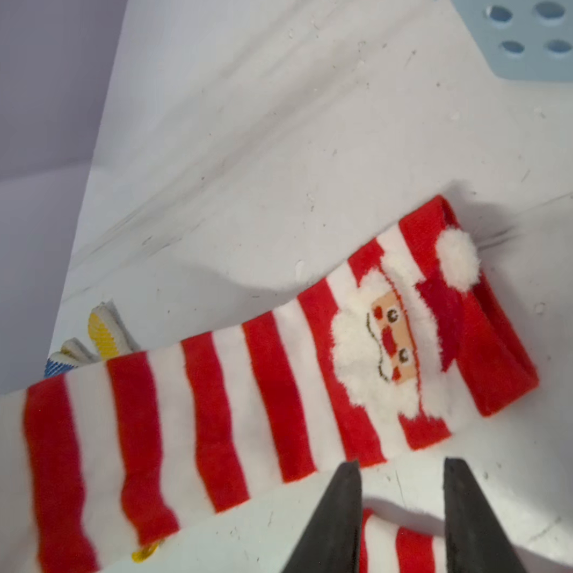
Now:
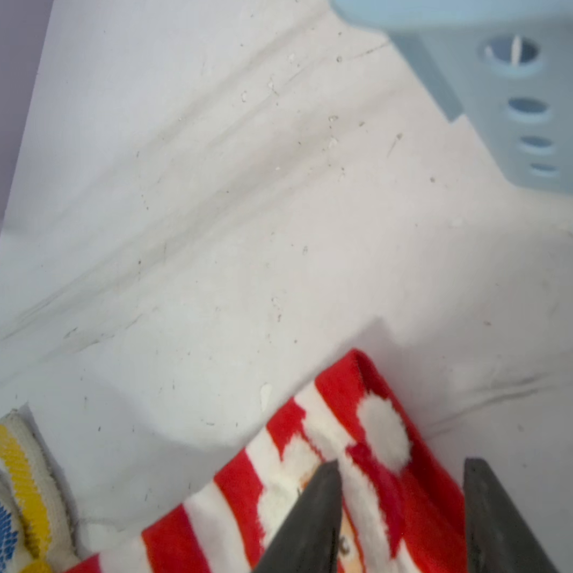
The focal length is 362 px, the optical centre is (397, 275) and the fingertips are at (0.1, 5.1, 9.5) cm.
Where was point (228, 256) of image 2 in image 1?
[273, 165]
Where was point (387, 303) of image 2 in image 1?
[398, 186]
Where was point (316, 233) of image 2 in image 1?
[344, 138]
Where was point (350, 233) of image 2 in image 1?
[371, 135]
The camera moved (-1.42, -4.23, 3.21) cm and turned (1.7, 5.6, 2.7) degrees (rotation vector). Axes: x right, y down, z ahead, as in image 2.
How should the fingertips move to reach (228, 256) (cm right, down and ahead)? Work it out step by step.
Match in image 1: (273, 165)
Lens distortion: small, but non-square pixels can throw off triangulation
Depth by eye ≈ 17.5 cm
Right of the camera = (x − centre x) × depth ÷ focal length = (228 − 397) × 17.5 ÷ 362 = -8.2 cm
Down from the camera = (y − centre y) × depth ÷ focal length = (256 − 275) × 17.5 ÷ 362 = -0.9 cm
From the fingertips = (right, down, depth) − fingertips = (-8.2, -0.9, 17.5) − (0.1, 5.1, 9.5) = (-8.3, -6.0, 8.0) cm
Is that point where the fingertips would close? no
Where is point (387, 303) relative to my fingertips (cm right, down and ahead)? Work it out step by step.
Match in image 1: (398, 186)
Lens distortion: small, but non-square pixels can throw off triangulation
Depth by eye ≈ 13.4 cm
Right of the camera = (x − centre x) × depth ÷ focal length = (387 − 397) × 13.4 ÷ 362 = -0.4 cm
Down from the camera = (y − centre y) × depth ÷ focal length = (303 − 275) × 13.4 ÷ 362 = 1.0 cm
From the fingertips = (right, down, depth) − fingertips = (-0.4, 1.0, 13.4) − (0.1, 5.1, 9.5) = (-0.5, -4.1, 3.9) cm
Is that point where the fingertips would close? no
